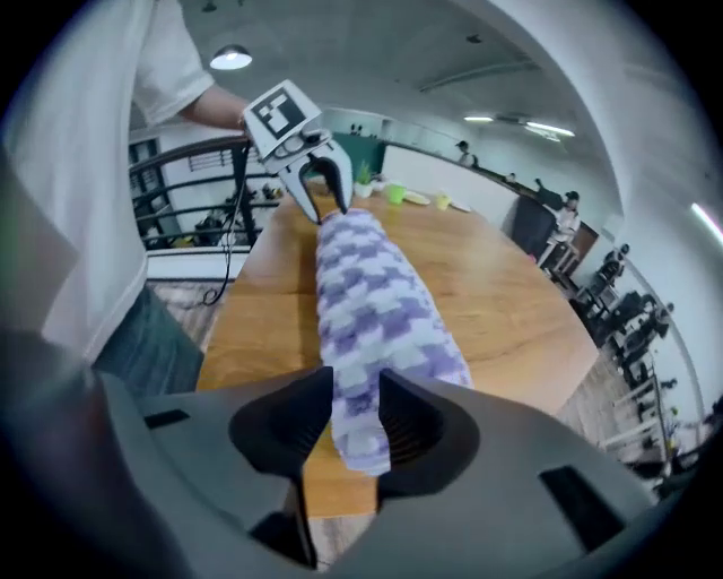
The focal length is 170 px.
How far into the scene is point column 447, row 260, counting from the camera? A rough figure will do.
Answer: Point column 447, row 260 sits about 15 in away.
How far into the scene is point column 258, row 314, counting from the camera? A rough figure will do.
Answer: Point column 258, row 314 sits about 8 in away.
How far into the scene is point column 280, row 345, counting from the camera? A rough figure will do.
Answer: Point column 280, row 345 sits about 8 in away.
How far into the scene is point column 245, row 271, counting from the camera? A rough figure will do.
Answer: Point column 245, row 271 sits about 11 in away.
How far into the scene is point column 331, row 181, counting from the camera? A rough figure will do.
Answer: Point column 331, row 181 sits about 10 in away.
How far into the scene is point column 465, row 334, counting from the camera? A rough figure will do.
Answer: Point column 465, row 334 sits about 9 in away.
